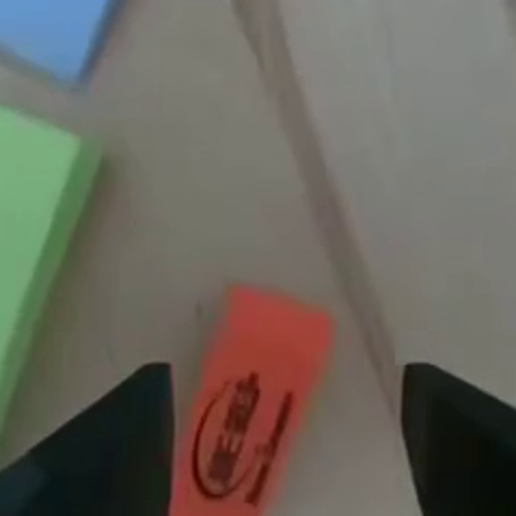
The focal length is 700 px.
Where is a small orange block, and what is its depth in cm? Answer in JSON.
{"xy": [249, 428], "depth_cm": 12.9}
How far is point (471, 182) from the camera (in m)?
0.131
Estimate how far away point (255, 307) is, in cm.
13.0
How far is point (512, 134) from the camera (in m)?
0.130
